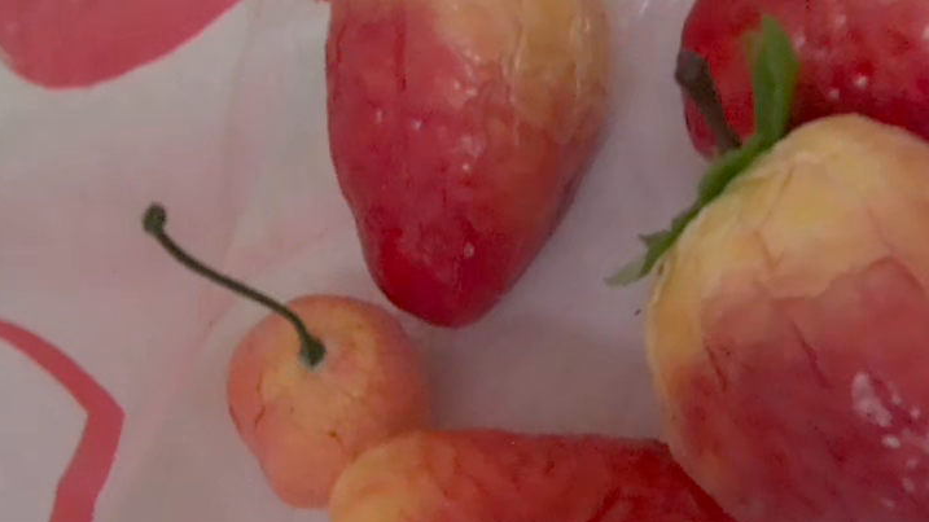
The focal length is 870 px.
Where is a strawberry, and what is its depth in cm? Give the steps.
Pixel: (464, 127)
Edge pixels: (327, 88), (609, 97)
Span in pixels = sqrt((609 - 327)^2 + (97 - 88)^2) = 282 px
True span ≈ 5.4 cm
Depth = focal length * true span / span in pixels = 870 * 5.4 / 282 = 16.7 cm
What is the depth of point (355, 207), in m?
0.17
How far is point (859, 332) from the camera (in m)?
0.10
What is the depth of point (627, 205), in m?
0.18
